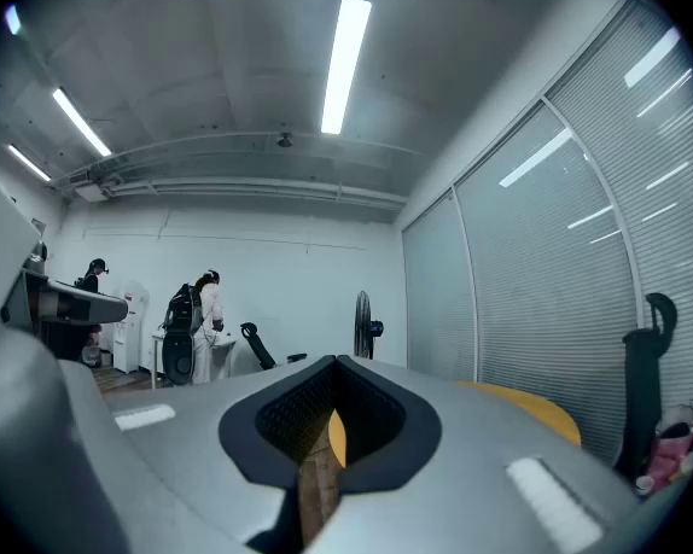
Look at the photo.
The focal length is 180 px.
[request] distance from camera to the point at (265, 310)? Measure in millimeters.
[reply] 2151 millimeters
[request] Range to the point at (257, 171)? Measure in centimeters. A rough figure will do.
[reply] 228 centimeters
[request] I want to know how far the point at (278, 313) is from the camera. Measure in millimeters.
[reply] 2174 millimeters
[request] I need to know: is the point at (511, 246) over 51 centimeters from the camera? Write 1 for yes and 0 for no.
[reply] 1
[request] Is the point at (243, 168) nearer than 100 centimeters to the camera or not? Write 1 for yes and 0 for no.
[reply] 0
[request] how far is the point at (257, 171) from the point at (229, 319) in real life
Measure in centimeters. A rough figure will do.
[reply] 210 centimeters
